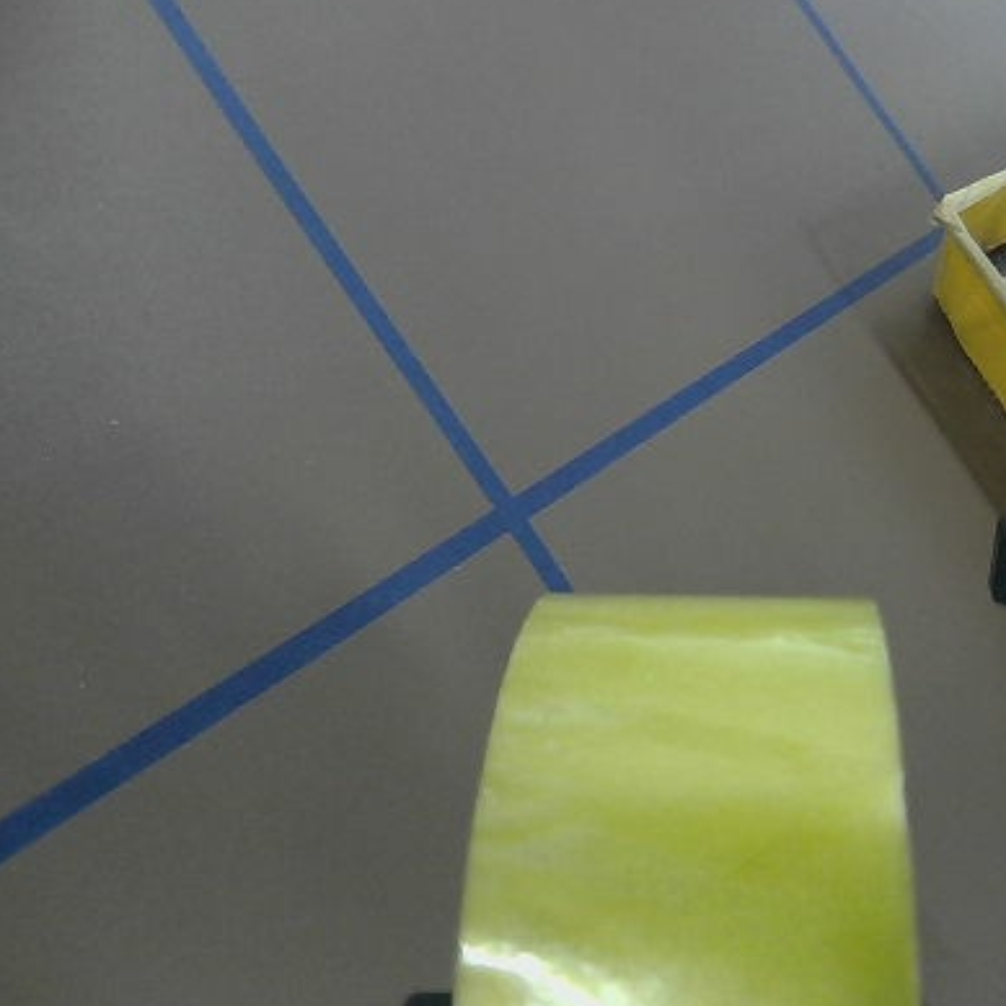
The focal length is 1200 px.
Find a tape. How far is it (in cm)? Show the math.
Pixel: (691, 826)
Opposite edges: (477, 808), (903, 808)
Size in the image = 903 - 477 = 426 px
Actual size ≈ 5.0 cm
Depth = focal length × actual size / size in the image = 1200 × 5.0 / 426 = 14.1 cm
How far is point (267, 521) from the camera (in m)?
0.410
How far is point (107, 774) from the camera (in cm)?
35.1
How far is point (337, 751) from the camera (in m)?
0.389
